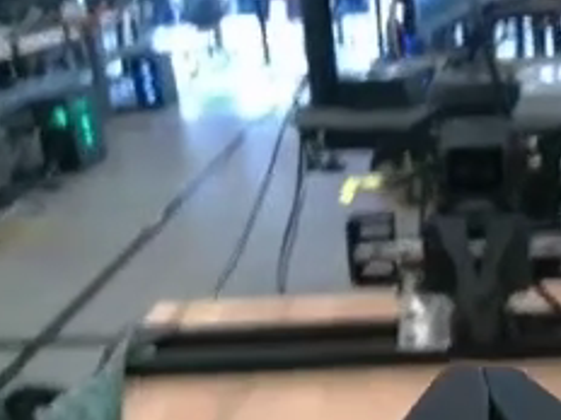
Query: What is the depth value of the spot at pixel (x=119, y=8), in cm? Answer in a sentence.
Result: The spot at pixel (x=119, y=8) has a depth from the camera of 522.4 centimeters.
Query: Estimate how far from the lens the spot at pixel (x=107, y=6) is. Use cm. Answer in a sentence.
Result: The spot at pixel (x=107, y=6) appears at a camera distance of 521.7 centimeters.
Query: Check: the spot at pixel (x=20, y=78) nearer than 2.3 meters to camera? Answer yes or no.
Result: no
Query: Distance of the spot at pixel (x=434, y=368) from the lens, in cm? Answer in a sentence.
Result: The z-distance from the camera to the spot at pixel (x=434, y=368) is 73.3 centimeters.
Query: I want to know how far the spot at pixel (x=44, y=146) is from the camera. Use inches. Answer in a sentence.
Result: Along the camera's viewing axis, the spot at pixel (x=44, y=146) is 202.5 inches out.
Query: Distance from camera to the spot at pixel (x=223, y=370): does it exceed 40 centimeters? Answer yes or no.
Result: yes
